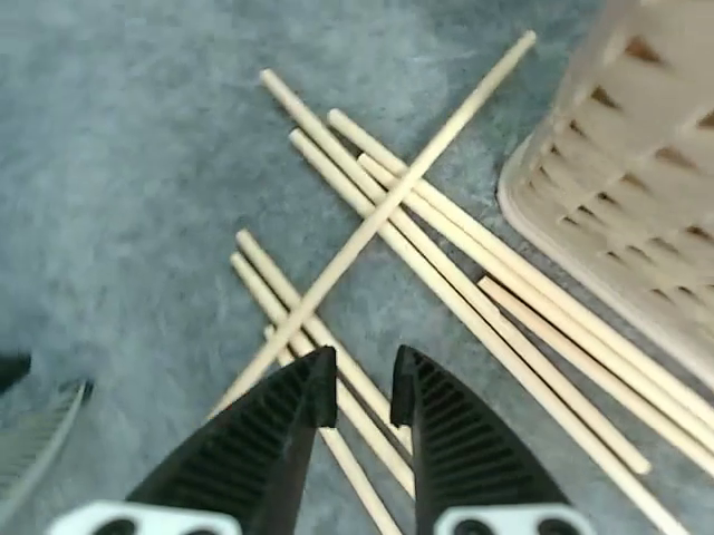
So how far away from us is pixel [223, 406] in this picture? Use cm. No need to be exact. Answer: 18
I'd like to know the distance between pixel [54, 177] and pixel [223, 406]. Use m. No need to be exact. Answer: 0.11
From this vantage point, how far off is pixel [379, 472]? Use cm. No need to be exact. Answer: 18
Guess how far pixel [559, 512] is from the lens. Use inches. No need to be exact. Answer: 3
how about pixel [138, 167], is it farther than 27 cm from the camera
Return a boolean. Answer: False
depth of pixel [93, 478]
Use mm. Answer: 185
